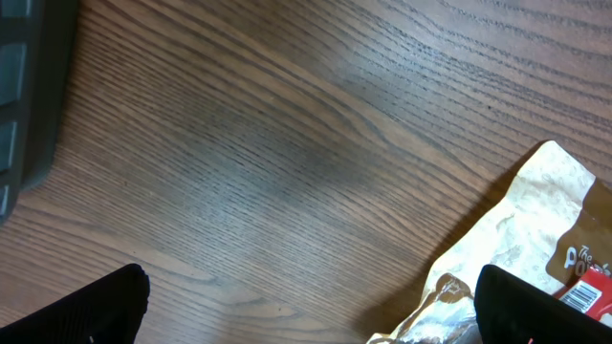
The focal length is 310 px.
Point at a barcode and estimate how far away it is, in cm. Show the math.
Position in the image: (580, 297)
Edge pixels: (571, 287), (591, 305)
Span in the image = sqrt((591 - 571)**2 + (305 - 287)**2) = 27 px
True span ~ 1.6 cm
Depth = focal length * true span / span in the image = 310 * 1.6 / 27 = 18.4 cm
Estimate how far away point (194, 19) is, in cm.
16.4
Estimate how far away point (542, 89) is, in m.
0.17
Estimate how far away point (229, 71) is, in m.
0.17
